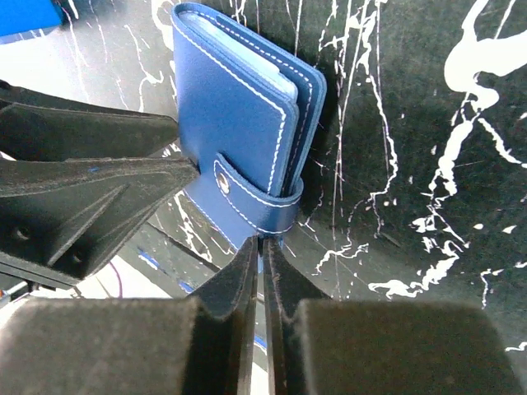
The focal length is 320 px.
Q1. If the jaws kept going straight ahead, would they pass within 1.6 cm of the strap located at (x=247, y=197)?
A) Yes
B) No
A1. B)

